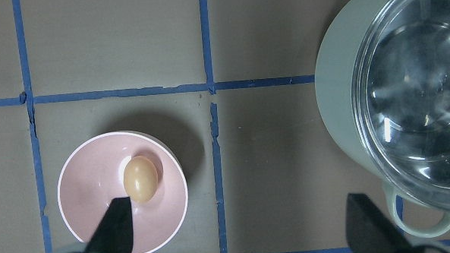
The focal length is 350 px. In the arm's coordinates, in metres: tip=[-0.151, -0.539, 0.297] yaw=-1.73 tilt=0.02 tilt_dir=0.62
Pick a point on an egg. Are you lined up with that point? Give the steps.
Egg: pixel (140, 179)
Going straight down, the gripper lands at: (223, 103)
Offset right in the image ~ -0.103 m
Offset up in the image ~ -0.088 m
Image right, in the arm's axes = (cos(yaw), sin(yaw)) = (cos(-1.73), sin(-1.73)) = (-0.159, -0.987)
Image up, in the arm's axes = (-sin(yaw), cos(yaw)) = (0.987, -0.159)
Move = offset right * image right + offset up * image up = -0.103 * (-0.159, -0.987) + (-0.088) * (0.987, -0.159) = (-0.070, 0.116) m
Target = tip + move = (-0.151, -0.539) + (-0.070, 0.116) = (-0.221, -0.423) m
Distance to move = sqrt((-0.070)**2 + 0.116**2) = 0.135 m
Lined up (within 0.02 m)? 0.135 >= 0.02, so no
